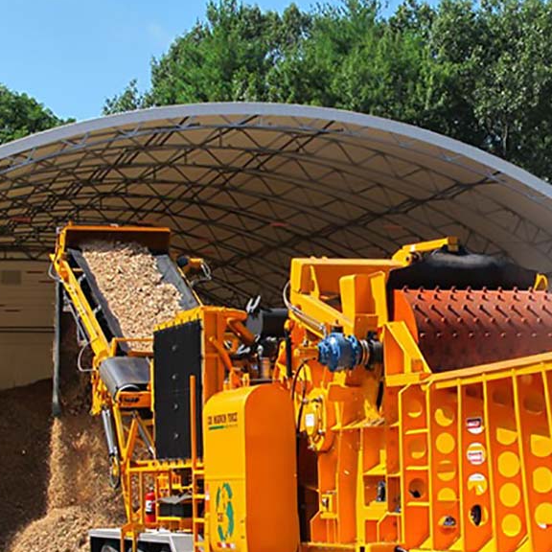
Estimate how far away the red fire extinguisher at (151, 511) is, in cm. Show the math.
Edges: (150, 490), (150, 528)
True span: about 37.3 cm
Span in pixels = 528 - 490 = 38 px
Focal length: about 1350 px
Depth = focal length * true span / span in pixels = 1350 * 37.3 / 38 = 1325.1 cm
